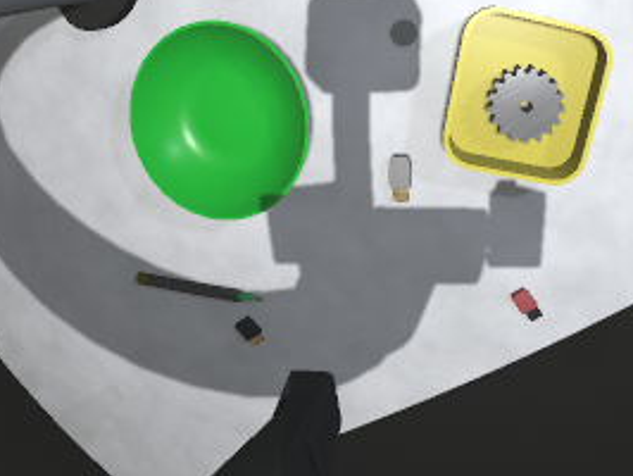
depth of the bowl located at [220, 120]:
43.0 cm.
depth of the tray located at [539, 51]:
34.2 cm.
depth of the gear located at [531, 113]:
34.2 cm.
depth of the plug located at [400, 177]:
40.4 cm.
depth of the surface at [229, 339]:
53.5 cm.
depth of the surface at [53, 227]:
53.7 cm.
d_depth(the surface at [591, 362], the coin located at [403, 32]):
84.9 cm.
closest to lens, the surface at [546, 410] or the surface at [120, 89]:
The surface at [120, 89].
